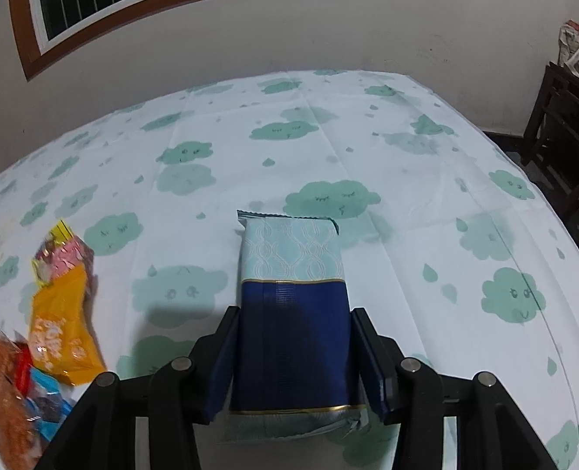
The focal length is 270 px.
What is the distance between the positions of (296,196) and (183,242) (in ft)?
0.300

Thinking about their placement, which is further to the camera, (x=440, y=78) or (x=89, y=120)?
(x=440, y=78)

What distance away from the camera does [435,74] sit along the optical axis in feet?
3.309

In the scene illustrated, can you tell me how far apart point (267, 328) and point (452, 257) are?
13.6cm

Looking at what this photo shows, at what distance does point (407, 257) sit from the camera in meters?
0.164

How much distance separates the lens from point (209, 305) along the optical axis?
0.495 ft

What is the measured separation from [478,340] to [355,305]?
8.2 centimetres

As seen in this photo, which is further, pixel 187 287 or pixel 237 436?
pixel 187 287

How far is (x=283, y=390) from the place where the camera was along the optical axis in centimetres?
8.8

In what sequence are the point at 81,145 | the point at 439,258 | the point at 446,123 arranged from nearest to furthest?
the point at 439,258, the point at 446,123, the point at 81,145

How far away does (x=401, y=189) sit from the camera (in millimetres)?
207

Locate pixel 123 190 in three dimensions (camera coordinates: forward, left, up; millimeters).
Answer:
(232, 168, 46)

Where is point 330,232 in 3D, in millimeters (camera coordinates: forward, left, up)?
(145, -22, 2)

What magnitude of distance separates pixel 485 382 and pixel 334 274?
8.3 centimetres

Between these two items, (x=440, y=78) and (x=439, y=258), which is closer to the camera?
(x=439, y=258)

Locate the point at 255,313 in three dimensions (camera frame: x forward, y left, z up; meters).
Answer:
(0.111, 0.015, -0.034)

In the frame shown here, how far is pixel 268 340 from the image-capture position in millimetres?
102

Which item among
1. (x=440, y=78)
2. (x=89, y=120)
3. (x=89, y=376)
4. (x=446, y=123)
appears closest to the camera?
(x=89, y=376)

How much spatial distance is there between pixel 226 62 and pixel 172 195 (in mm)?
968

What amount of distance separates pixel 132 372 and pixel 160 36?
3.796ft

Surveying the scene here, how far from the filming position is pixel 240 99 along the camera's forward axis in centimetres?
35.2

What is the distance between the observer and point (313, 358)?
96 mm

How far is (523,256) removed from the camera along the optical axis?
0.508 ft
